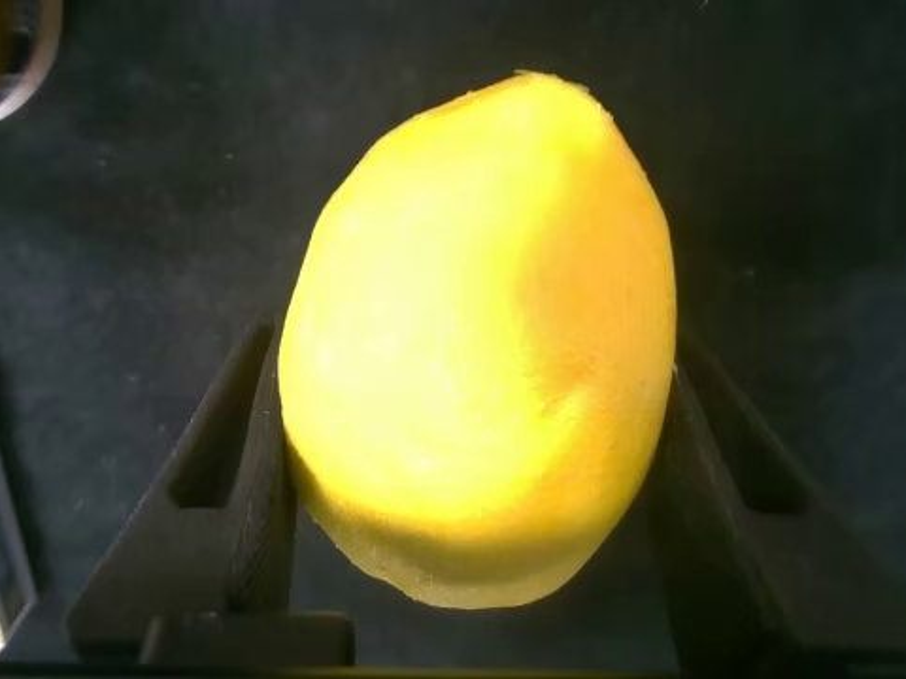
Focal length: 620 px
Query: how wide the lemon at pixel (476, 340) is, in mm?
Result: 62 millimetres or so.
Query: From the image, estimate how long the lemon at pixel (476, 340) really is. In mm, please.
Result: About 89 millimetres.
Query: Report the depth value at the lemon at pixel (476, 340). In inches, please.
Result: About 3.2 inches.
